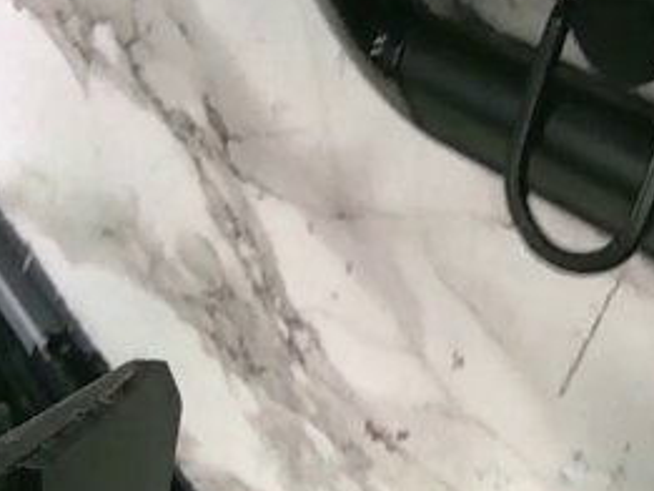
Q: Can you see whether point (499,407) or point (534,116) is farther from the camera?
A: point (499,407)
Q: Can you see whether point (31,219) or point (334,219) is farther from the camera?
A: point (31,219)
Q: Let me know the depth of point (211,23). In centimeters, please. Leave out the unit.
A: 27.4
